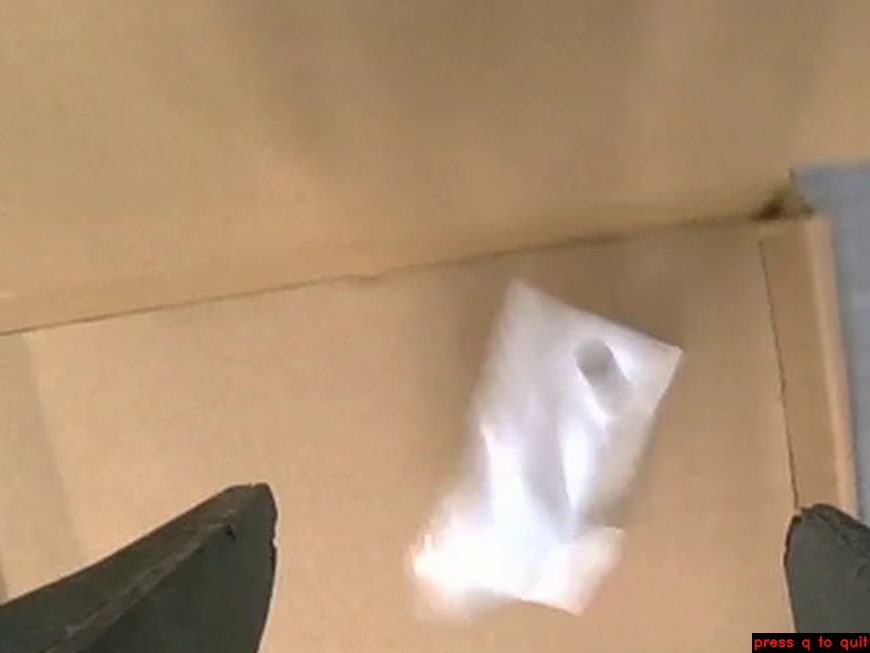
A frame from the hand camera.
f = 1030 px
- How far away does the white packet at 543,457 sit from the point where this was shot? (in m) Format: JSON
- {"answer_m": 0.254}
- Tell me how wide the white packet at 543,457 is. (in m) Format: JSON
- {"answer_m": 0.039}
